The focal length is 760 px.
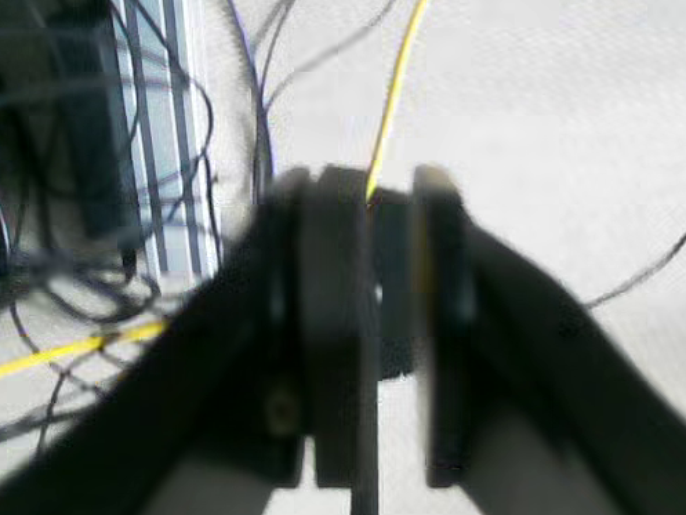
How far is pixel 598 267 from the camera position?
726mm

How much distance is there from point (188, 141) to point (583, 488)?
2.014ft

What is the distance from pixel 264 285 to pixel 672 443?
0.163 feet

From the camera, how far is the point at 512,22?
62.3 centimetres

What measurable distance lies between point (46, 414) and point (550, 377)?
791 millimetres

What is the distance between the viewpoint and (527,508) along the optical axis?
0.259 ft

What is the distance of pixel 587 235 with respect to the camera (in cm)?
71.0

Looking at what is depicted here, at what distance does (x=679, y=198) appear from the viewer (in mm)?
687

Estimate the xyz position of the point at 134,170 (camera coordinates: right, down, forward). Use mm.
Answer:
(-177, -74, 657)

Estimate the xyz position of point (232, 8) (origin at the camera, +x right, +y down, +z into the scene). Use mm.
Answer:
(-90, -204, 628)

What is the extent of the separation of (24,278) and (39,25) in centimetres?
22.7

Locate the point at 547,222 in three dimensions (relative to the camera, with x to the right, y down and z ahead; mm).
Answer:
(193, -32, 706)

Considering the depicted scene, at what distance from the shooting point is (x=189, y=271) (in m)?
0.706

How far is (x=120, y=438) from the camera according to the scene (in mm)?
70

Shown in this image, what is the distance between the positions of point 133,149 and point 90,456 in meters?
0.609

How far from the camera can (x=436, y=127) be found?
667 mm

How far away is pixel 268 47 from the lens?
64.3 centimetres
